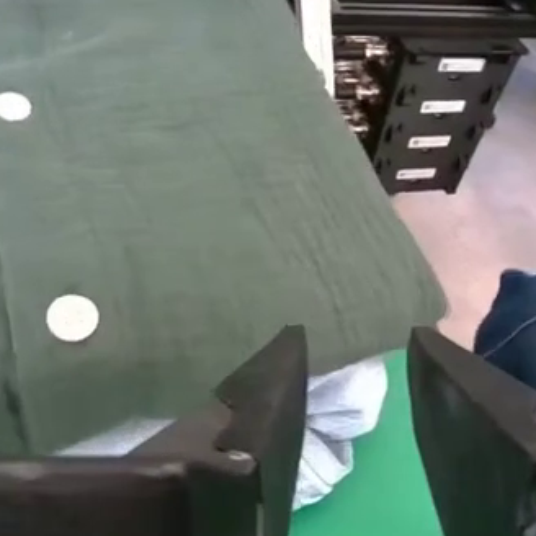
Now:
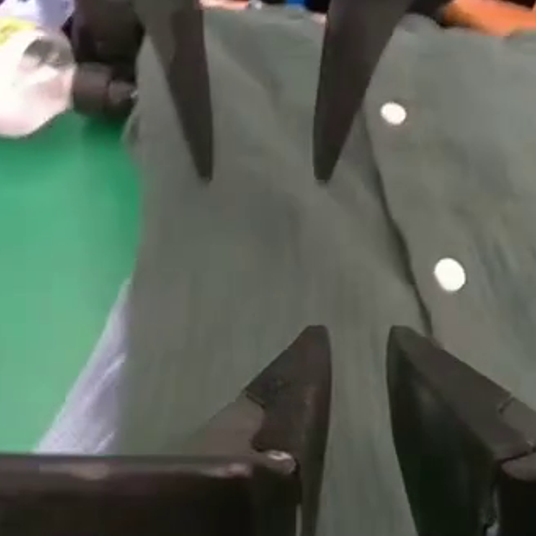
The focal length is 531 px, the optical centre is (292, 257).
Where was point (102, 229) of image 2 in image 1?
out of view
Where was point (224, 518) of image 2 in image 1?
on the gripper
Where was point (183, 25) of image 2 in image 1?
out of view
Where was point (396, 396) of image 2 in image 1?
on the gripper
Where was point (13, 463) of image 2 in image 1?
on the gripper
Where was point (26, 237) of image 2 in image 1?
out of view
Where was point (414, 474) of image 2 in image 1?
on the gripper
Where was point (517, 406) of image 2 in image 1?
on the gripper
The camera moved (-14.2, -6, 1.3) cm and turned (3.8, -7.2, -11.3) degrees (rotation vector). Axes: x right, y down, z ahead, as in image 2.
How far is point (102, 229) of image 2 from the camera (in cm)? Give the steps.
In image 1: out of view, so can't triangulate
Depth: about 28.5 cm
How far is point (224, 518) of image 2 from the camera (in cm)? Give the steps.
In image 1: it moves with the camera, so can't triangulate
Depth: about 3.6 cm
